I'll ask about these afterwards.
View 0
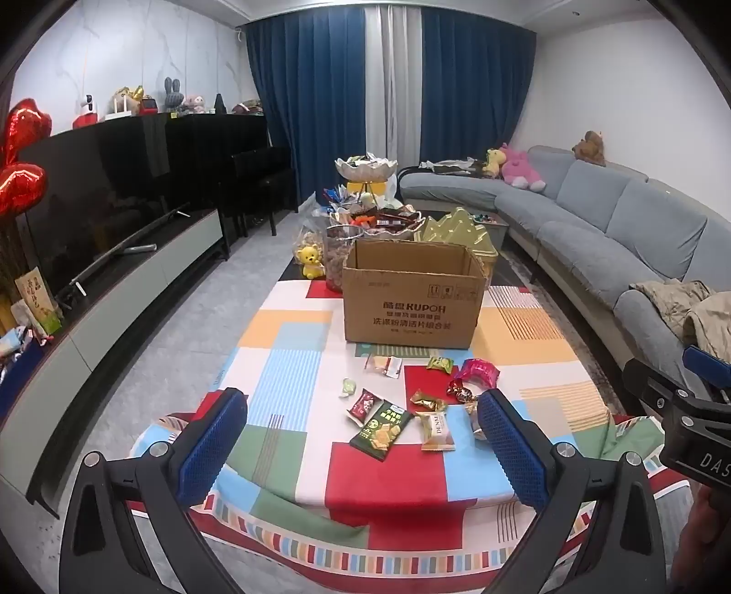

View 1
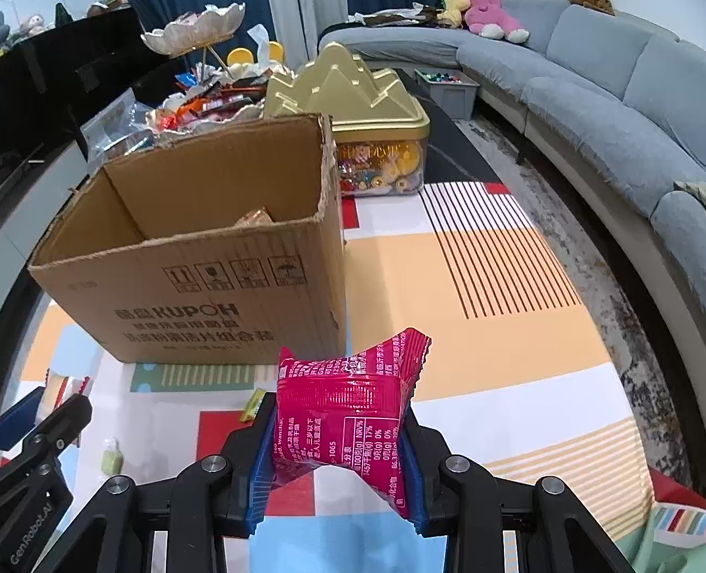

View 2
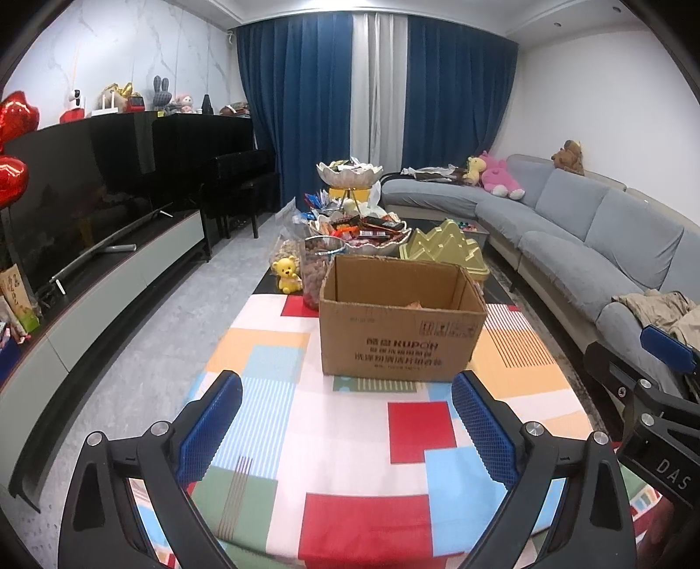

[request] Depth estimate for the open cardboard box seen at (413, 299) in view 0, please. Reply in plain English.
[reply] It's about 44.7 cm away.
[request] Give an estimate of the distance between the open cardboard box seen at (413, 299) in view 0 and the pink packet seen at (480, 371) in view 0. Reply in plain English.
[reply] Approximately 16.0 cm.
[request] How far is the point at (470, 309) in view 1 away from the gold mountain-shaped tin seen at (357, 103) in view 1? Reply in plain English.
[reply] Close to 24.9 cm.
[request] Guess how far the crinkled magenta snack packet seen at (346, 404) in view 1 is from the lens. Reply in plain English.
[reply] That's 9.6 cm.
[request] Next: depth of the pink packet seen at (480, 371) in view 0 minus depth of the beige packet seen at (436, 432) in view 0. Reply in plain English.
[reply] Something like 8.0 cm.
